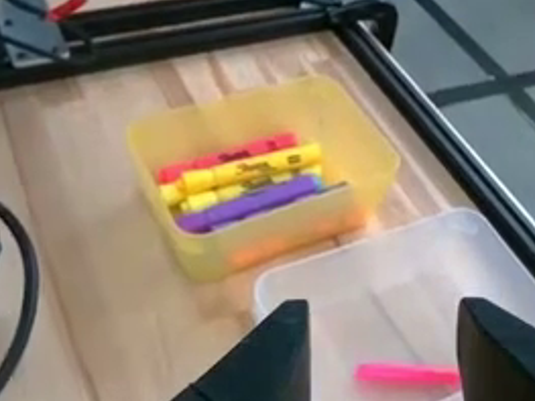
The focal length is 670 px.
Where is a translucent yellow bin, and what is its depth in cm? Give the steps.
Location: (304, 106)
Endpoints: (151, 209), (377, 127)
Size in the image = sqrt((377 - 151)^2 + (209 - 127)^2) = 240 px
Actual size: about 19.3 cm
Depth = focal length * actual size / size in the image = 670 * 19.3 / 240 = 53.9 cm
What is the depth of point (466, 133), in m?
2.031
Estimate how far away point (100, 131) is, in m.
0.587
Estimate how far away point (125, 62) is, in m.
0.645
